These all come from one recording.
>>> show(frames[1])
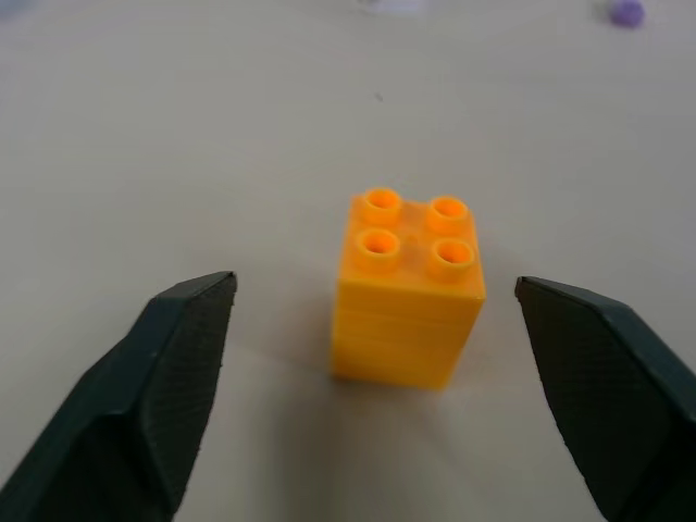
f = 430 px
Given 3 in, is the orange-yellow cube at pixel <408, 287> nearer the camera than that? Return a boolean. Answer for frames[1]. False
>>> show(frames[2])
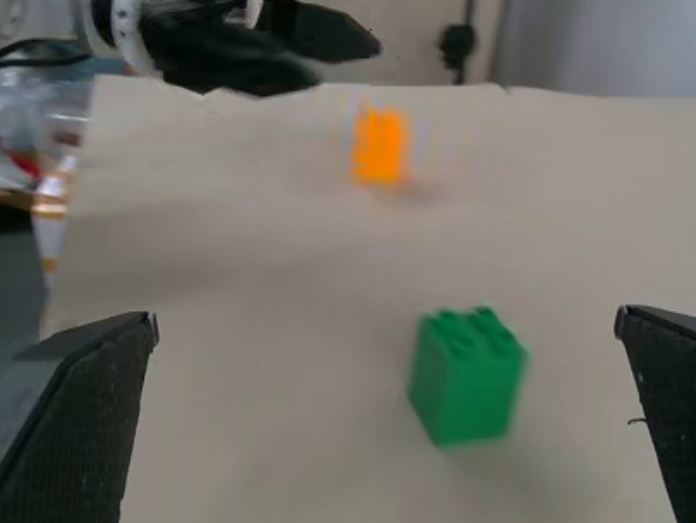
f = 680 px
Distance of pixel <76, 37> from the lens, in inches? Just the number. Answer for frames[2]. 13.8
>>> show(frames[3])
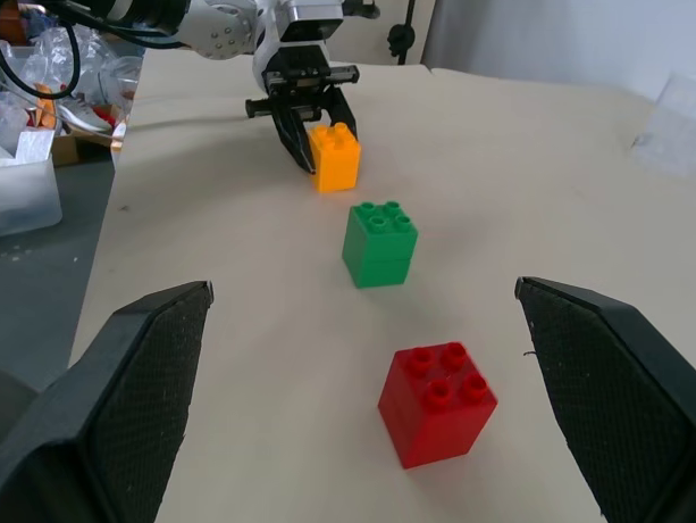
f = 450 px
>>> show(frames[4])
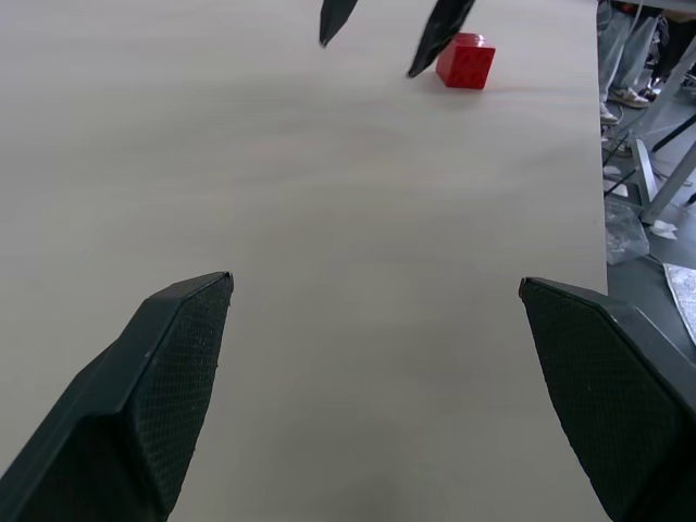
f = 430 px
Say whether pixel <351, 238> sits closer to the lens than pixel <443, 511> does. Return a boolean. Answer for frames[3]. False
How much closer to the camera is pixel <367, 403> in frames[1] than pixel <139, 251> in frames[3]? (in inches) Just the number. 6.1
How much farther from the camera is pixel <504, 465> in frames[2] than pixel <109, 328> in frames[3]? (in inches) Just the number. 7.0
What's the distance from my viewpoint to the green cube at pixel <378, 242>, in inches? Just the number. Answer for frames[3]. 9.8
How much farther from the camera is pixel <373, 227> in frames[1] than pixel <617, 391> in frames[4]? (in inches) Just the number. 1.7
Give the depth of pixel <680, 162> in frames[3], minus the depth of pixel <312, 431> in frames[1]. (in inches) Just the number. 14.9
